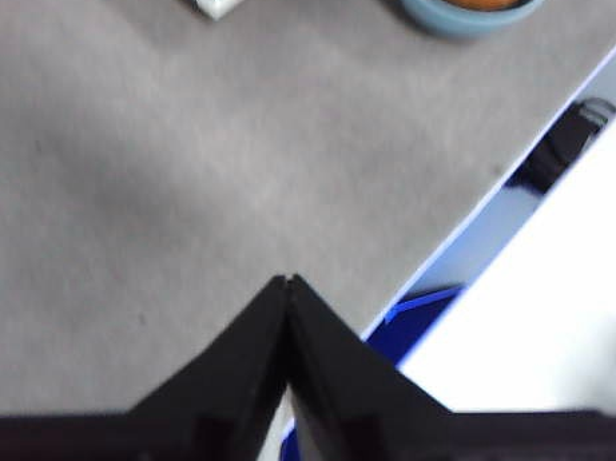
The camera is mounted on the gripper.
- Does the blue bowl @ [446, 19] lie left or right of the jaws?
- Right
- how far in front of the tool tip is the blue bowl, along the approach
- 0.363 meters
